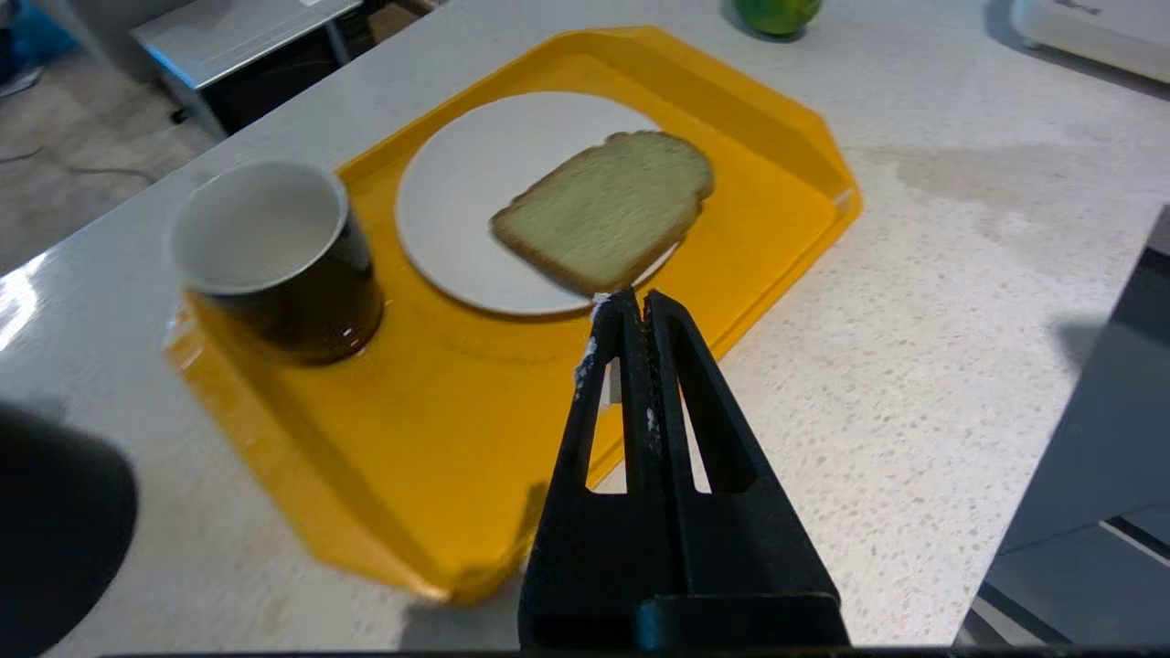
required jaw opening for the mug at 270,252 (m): 0.084
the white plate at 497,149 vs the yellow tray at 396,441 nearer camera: yellow tray
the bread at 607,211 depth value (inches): 15.1
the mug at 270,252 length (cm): 11.9
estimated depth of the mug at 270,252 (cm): 34.4
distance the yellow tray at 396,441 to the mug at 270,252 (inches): 5.3
